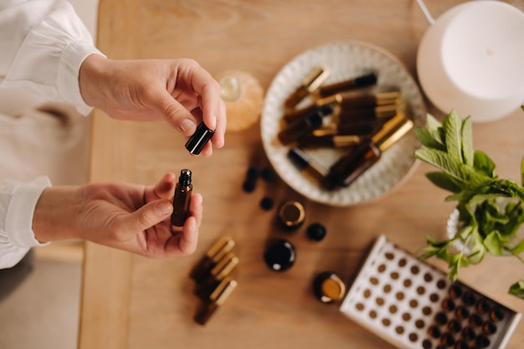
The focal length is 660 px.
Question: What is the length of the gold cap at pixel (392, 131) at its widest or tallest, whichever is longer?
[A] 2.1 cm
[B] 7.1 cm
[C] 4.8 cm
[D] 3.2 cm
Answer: C

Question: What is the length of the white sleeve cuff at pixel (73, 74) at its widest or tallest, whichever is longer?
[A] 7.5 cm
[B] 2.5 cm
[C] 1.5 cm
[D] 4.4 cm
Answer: A

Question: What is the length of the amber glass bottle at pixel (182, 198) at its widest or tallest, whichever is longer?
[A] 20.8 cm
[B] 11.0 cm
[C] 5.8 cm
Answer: C

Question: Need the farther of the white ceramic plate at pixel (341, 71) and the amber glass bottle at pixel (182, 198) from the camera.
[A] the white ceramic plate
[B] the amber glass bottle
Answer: A

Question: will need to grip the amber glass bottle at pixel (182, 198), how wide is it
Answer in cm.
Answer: 1.7 cm

